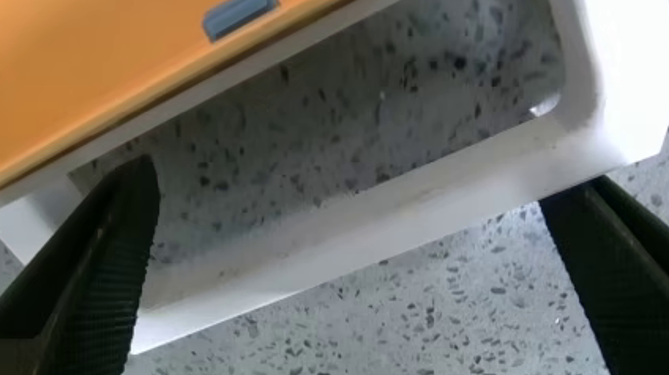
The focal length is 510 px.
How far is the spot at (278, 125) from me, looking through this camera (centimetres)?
13.9 centimetres

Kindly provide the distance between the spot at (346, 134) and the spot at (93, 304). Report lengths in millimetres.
80 millimetres

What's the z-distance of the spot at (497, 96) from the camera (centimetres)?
13.4 centimetres

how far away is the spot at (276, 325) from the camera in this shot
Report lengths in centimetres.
16.6 centimetres

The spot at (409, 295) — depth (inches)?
6.3 inches

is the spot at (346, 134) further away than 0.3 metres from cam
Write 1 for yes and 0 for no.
0

